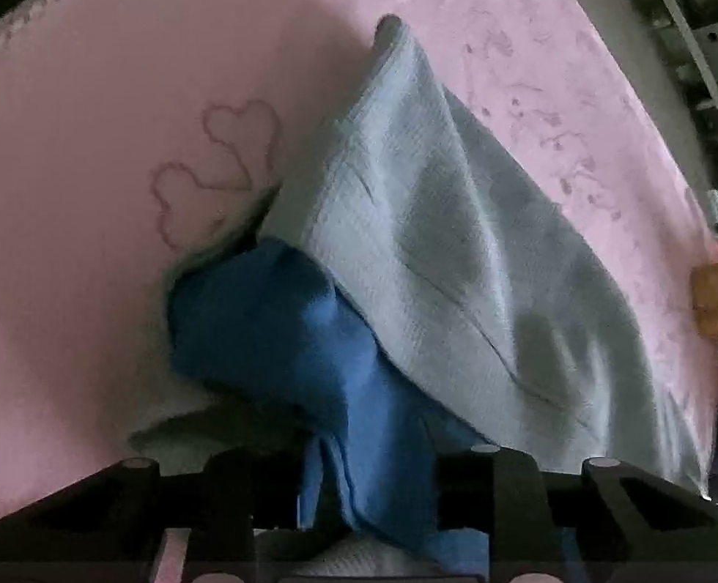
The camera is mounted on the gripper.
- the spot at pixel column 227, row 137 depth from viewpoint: 21.0 cm
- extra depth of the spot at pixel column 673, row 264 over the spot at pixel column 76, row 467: 35.7 cm
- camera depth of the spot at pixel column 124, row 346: 17.3 cm
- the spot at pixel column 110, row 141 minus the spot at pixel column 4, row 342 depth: 3.2 cm
